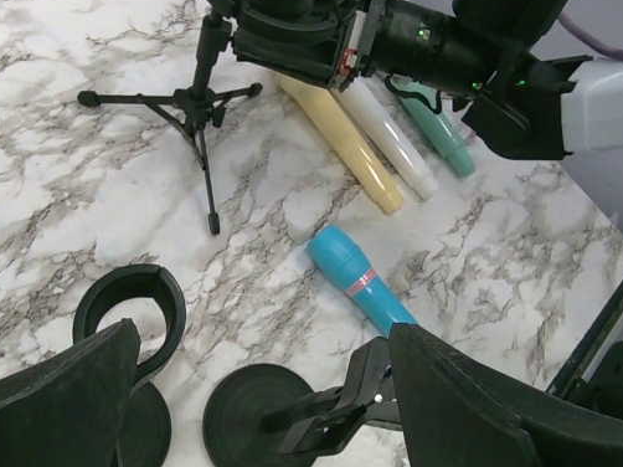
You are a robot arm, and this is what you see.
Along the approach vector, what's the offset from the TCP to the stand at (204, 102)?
13.2 inches.
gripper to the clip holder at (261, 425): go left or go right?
It's left for the clip holder at (261, 425).
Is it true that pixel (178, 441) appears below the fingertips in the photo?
Yes.
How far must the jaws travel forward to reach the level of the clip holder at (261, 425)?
3.5 inches in the pointing direction.
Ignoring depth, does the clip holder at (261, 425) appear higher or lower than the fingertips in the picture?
In the picture, the clip holder at (261, 425) appears lower than the fingertips.
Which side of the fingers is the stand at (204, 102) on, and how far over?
Around 2.8 inches to the left.
